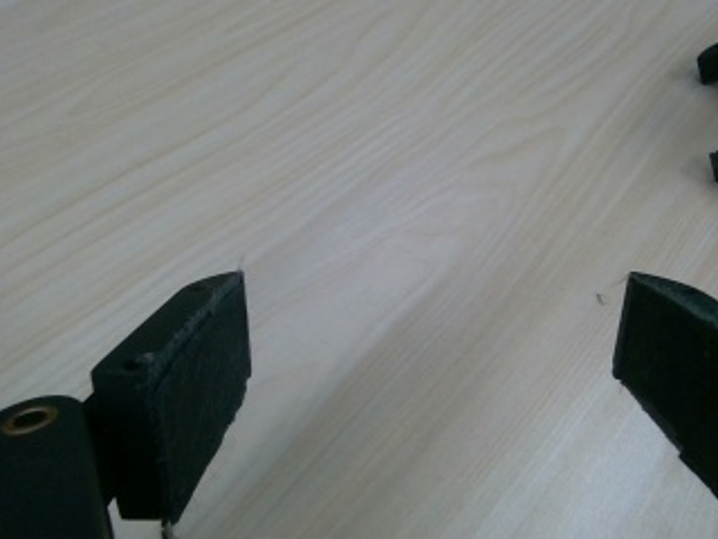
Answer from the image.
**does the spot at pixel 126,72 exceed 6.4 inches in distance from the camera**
yes

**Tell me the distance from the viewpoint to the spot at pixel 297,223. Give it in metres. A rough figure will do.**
Depth: 0.24 metres.

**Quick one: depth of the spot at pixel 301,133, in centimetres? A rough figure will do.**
Maybe 26 centimetres.

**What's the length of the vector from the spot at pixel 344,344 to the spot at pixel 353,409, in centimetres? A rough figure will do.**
Roughly 3 centimetres in a straight line.

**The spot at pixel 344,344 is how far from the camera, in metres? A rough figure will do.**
Its depth is about 0.21 metres.

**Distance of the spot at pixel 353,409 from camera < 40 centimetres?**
yes

